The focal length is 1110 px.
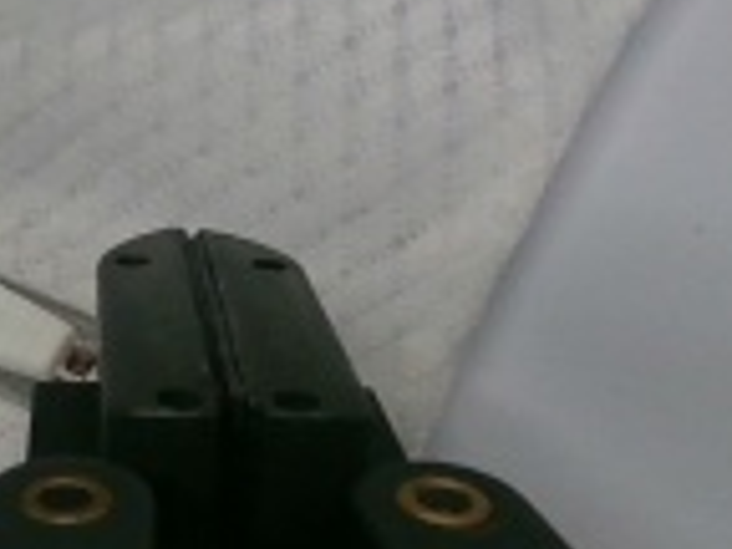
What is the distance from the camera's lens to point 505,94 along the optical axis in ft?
0.486

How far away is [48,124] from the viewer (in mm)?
146

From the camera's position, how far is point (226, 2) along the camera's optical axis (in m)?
0.153

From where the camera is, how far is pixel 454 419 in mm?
132

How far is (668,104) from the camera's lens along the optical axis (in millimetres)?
154

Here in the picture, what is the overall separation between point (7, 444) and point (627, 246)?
78 millimetres

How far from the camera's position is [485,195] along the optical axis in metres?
0.141

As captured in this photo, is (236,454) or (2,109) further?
(2,109)

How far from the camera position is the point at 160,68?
0.149 metres

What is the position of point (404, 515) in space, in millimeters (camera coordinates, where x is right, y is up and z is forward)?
(2, -15, 69)

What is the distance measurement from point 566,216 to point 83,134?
0.062m

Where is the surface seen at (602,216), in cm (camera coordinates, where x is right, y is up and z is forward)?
(2.7, 0.7, 14.5)

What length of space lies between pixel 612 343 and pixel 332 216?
0.115 feet

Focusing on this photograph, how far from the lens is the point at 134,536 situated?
62mm

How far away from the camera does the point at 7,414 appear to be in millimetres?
123

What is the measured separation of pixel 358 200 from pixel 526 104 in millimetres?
25

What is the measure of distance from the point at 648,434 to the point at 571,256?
0.074ft

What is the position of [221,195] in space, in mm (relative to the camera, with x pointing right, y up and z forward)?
(-19, 10, 141)

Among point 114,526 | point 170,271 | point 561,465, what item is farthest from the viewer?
point 561,465

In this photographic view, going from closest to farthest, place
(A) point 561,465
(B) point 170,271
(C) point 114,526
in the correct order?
1. (C) point 114,526
2. (B) point 170,271
3. (A) point 561,465

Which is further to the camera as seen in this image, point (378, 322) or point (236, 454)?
point (378, 322)

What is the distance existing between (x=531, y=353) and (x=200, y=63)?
0.186 ft

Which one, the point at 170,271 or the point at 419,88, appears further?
the point at 419,88
